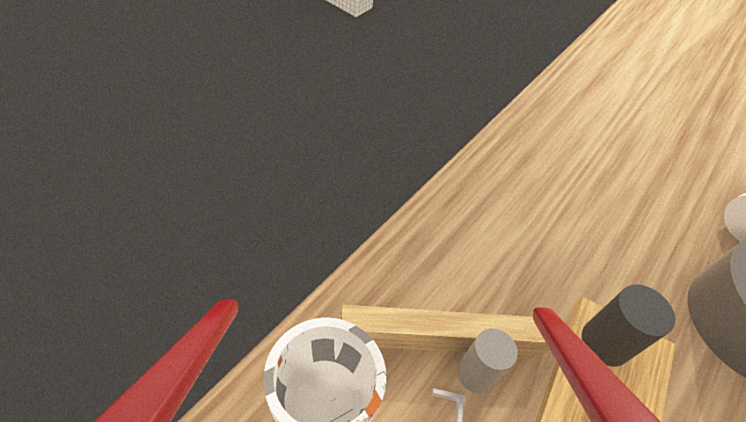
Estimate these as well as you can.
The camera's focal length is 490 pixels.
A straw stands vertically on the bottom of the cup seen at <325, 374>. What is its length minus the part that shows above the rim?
0.055 m.
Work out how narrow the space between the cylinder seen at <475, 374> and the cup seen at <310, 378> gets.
0.059 m.
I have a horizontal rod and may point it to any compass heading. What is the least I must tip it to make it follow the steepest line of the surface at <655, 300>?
0°.
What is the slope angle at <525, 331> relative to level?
0°.
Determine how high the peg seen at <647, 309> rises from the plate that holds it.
0.051 m.
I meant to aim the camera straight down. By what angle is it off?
38°.
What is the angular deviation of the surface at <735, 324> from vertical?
0°.
